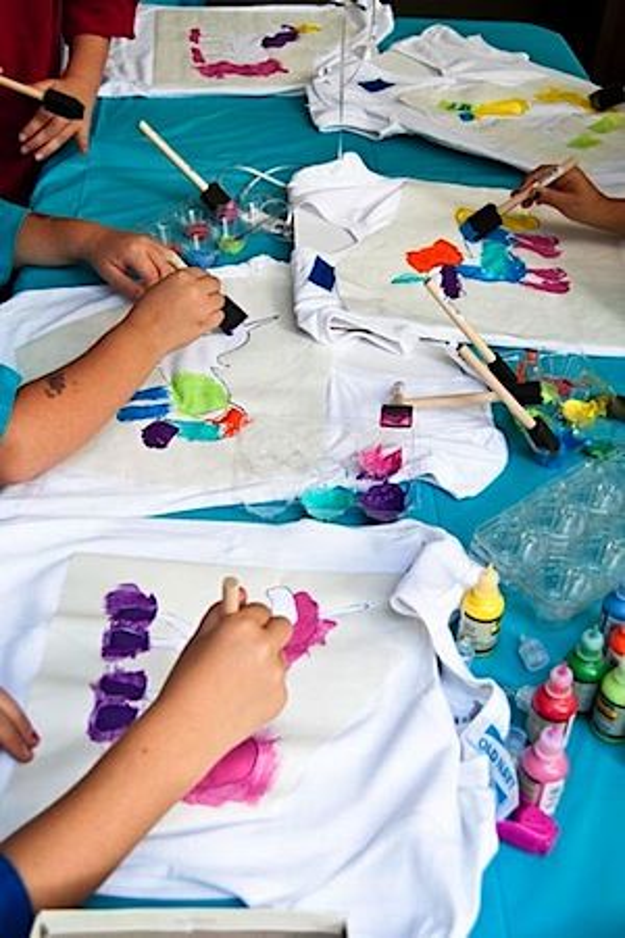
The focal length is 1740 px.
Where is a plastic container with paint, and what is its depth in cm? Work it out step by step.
Position in the image: (553, 703)
Edges: (534, 741), (567, 665)
Size in pixels = √((567 - 534)² + (741 - 665)²) = 83 px
Real size ≈ 5.5 cm
Depth = focal length · real size / size in pixels = 1740 · 5.5 / 83 = 115.3 cm
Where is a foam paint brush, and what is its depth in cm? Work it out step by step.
Position in the image: (488, 353)
Edges: (426, 282), (536, 403)
Size in pixels = √((536 - 426)² + (403 - 282)²) = 164 px
Real size ≈ 13.8 cm
Depth = focal length · real size / size in pixels = 1740 · 13.8 / 164 = 146.4 cm
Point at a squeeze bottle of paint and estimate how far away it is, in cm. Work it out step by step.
Position in the image: (544, 770)
Edges: (540, 809), (551, 726)
Size in pixels = √((551 - 540)² + (809 - 726)²) = 84 px
Real size ≈ 5.6 cm
Depth = focal length · real size / size in pixels = 1740 · 5.6 / 84 = 116.0 cm
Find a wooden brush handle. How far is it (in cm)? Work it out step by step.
Position in the image: (451, 401)
Edges: (396, 403), (496, 397)
Size in pixels = √((496 - 396)² + (403 - 397)²) = 100 px
Real size ≈ 8.4 cm
Depth = focal length · real size / size in pixels = 1740 · 8.4 / 100 = 146.2 cm
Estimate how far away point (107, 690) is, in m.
1.22
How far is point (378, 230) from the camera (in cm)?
171.2
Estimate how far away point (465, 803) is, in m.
1.15
